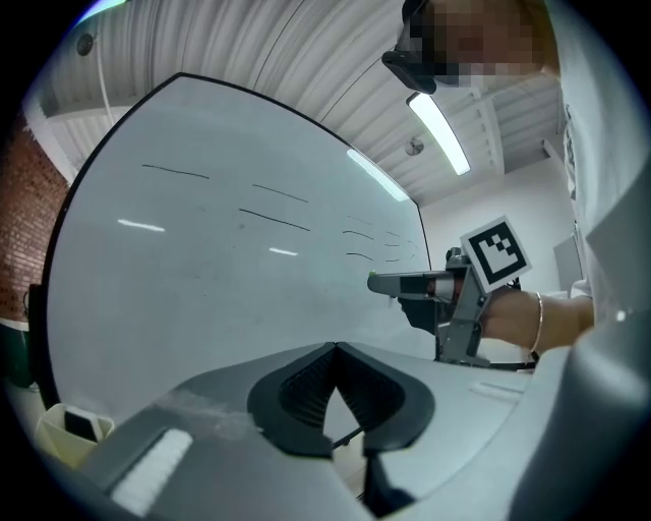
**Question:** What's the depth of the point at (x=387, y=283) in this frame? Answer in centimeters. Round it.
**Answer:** ~18 cm

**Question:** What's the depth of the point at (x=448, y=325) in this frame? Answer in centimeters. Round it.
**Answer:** ~15 cm

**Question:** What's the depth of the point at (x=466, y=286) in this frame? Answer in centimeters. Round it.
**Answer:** ~13 cm

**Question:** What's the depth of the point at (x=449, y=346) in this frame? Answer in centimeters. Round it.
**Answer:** ~15 cm

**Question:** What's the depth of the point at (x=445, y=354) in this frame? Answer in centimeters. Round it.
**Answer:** ~15 cm

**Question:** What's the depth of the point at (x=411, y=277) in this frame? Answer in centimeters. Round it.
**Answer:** ~17 cm

